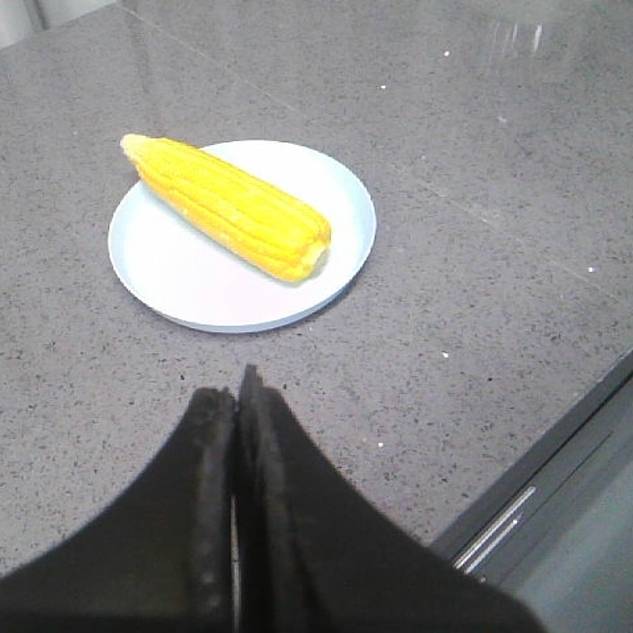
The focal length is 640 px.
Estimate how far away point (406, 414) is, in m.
0.357
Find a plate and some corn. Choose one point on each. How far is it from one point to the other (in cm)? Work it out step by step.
Plate: pixel (181, 273), depth ≈ 43.8 cm
Corn: pixel (269, 227), depth ≈ 40.1 cm
Difference across the image ≈ 6.5 cm
Depth difference = 43.8 − 40.1 = 3.7 cm
Total distance = √(difference across the image² + depth difference²) = √(6.5² + 3.7²) = 7.5 cm
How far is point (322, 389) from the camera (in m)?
0.372
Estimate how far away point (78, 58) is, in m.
0.664
